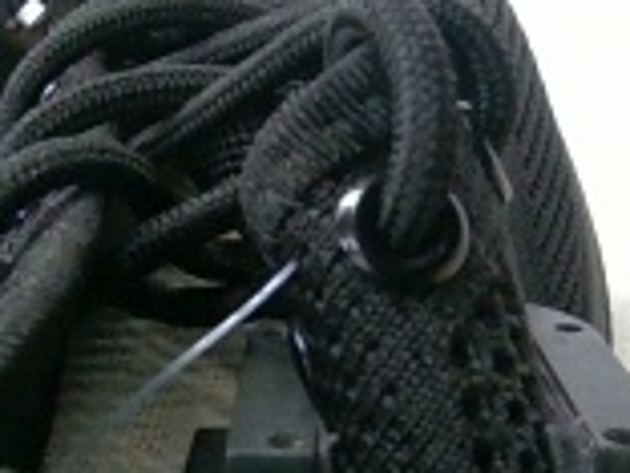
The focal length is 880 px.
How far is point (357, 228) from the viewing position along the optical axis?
80 millimetres

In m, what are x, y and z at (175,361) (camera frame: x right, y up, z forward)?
(-0.015, -0.013, 0.093)

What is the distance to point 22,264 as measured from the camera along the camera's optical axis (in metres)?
0.09

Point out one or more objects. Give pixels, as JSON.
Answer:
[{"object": "knotted laces", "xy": [232, 103]}]

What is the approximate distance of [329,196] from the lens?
84 millimetres

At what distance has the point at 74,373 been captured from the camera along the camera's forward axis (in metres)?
0.09

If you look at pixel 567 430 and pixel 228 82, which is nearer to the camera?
pixel 567 430

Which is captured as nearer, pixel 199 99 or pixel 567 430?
pixel 567 430

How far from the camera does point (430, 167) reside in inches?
3.13

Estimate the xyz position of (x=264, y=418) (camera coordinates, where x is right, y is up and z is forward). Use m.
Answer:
(-0.004, -0.016, 0.076)

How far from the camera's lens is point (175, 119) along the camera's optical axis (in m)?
0.10

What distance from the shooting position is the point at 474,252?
3.22 inches

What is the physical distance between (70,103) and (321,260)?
0.04 metres

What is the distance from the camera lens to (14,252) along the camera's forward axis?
92 millimetres
